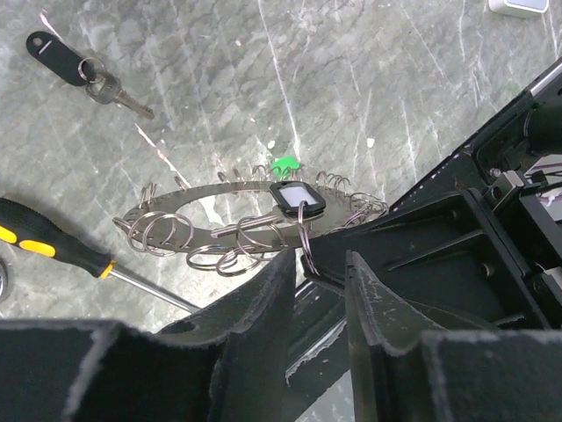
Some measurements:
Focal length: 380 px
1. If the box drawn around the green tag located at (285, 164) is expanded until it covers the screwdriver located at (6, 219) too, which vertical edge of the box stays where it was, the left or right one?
Right.
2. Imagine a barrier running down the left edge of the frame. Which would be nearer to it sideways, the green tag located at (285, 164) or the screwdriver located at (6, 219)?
The screwdriver.
